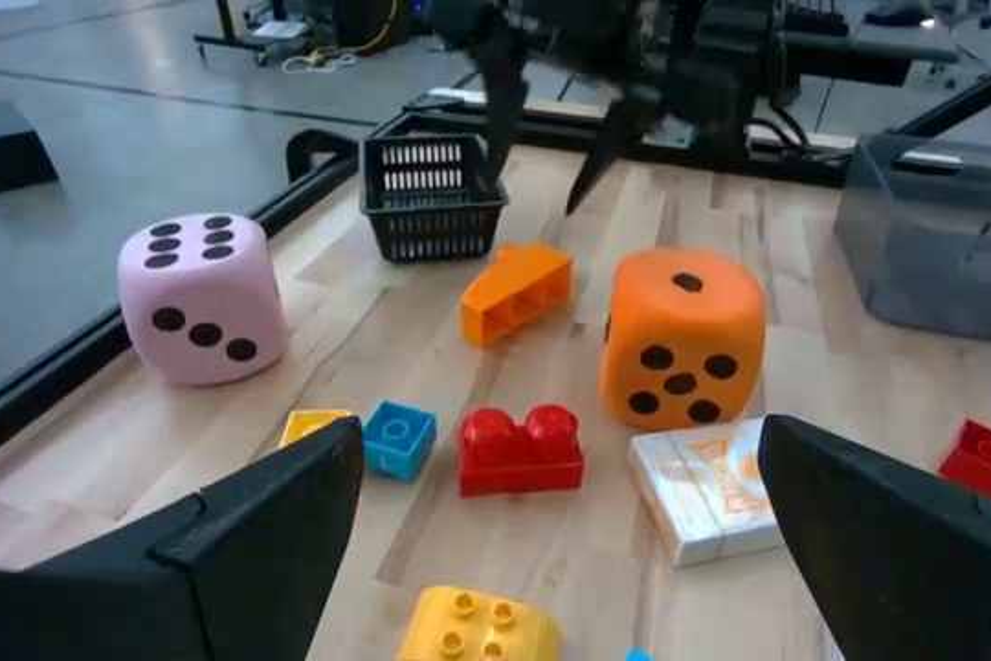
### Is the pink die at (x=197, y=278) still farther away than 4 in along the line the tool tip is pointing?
yes

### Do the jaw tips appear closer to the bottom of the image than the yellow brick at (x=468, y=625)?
No.

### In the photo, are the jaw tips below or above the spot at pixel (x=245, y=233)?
The jaw tips appear below the spot at pixel (x=245, y=233) in the photo.

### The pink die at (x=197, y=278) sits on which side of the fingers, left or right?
Looks like left.

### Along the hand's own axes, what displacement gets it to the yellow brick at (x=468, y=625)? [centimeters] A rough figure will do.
The fingertips will meet the yellow brick at (x=468, y=625) after a gripper-frame move of 3 cm to the left, 13 cm down and 8 cm forward.

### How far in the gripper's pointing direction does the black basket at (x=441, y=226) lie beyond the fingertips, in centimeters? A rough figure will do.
About 37 cm.

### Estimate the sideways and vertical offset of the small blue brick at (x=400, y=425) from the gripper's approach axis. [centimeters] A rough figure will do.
You'd move 7 cm to the left and 10 cm down.

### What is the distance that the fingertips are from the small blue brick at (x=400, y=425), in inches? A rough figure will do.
Around 9 in, I'd say.

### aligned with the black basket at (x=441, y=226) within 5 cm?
no

